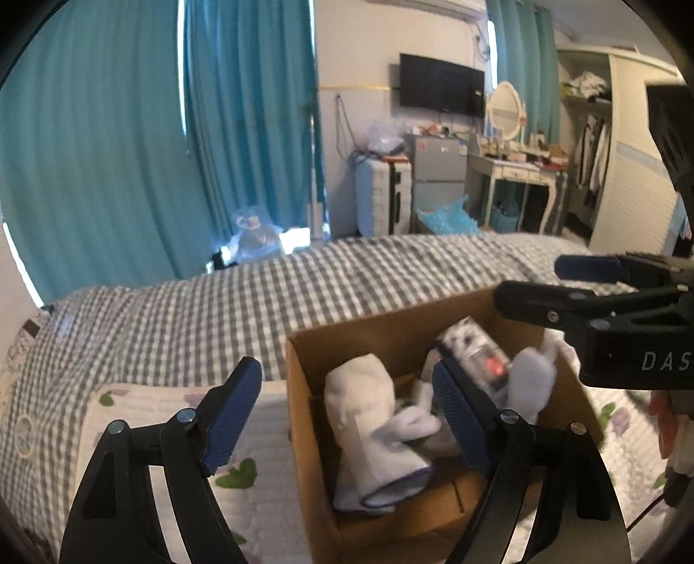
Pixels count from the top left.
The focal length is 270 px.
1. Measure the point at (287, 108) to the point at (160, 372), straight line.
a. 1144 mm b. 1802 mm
b
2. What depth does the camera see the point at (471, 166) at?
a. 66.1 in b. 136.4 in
a
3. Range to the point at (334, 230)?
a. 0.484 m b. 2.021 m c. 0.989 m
b
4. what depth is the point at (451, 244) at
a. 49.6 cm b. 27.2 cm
a
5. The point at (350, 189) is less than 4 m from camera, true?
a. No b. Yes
b
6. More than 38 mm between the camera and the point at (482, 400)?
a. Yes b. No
a
